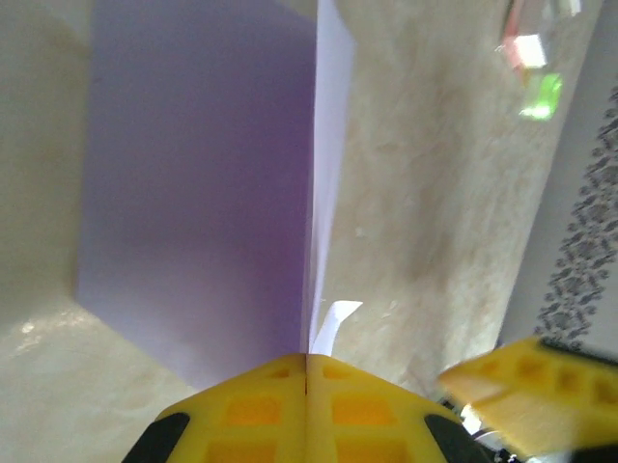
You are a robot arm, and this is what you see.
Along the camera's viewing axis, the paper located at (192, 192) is 12 cm out.
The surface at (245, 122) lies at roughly 13 cm from the camera.
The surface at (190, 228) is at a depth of 12 cm.
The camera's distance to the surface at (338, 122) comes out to 16 cm.
